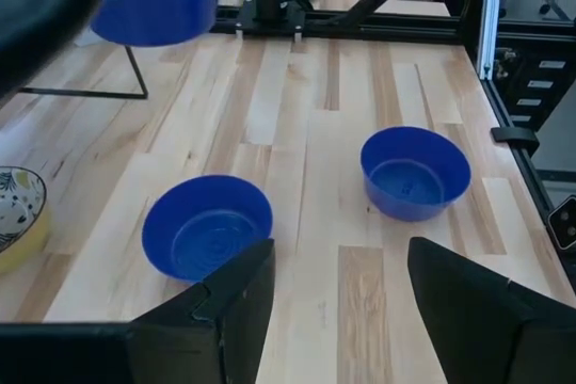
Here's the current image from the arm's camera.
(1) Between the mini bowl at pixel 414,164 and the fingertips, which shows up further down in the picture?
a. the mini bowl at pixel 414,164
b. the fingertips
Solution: b. the fingertips
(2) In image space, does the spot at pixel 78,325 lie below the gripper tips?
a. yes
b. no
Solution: a. yes
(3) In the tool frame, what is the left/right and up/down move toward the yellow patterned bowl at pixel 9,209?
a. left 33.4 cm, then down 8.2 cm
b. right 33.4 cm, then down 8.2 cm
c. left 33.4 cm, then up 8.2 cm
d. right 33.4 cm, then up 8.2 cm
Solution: a. left 33.4 cm, then down 8.2 cm
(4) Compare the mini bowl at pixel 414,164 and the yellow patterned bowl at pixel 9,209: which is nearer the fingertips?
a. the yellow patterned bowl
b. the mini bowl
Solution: b. the mini bowl
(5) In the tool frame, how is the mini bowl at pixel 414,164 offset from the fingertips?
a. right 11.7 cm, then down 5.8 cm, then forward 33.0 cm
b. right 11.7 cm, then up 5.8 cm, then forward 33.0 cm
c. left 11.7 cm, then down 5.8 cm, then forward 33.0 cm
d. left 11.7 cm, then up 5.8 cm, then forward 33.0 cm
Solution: a. right 11.7 cm, then down 5.8 cm, then forward 33.0 cm
